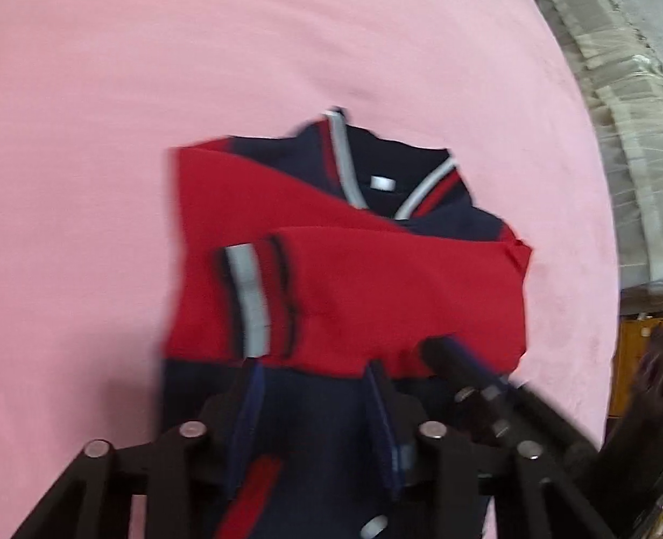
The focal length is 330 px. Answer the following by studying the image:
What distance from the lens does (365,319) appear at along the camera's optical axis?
0.191 meters

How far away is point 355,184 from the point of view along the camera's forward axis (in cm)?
24.9

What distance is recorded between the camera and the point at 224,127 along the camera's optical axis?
237mm

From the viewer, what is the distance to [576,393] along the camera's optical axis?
388 millimetres

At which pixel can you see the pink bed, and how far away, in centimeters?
(80, 98), 18.8 centimeters

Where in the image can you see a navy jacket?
(311,475)

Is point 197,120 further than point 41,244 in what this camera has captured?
Yes

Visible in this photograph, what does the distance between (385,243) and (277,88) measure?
0.175 metres

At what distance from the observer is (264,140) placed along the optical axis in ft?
0.789

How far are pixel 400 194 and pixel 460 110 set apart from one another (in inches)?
8.08

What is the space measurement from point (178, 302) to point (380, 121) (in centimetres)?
24.3

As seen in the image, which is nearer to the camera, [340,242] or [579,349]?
[340,242]

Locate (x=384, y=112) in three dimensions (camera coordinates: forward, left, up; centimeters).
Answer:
(30.5, -5.4, 15.8)

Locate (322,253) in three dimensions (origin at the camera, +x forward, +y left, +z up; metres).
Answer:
(0.198, 0.006, 0.010)

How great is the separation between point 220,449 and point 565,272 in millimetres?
505

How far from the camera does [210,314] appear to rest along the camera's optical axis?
0.186 m

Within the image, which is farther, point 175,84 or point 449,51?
point 449,51

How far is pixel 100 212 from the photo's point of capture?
189 millimetres

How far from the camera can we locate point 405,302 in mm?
203
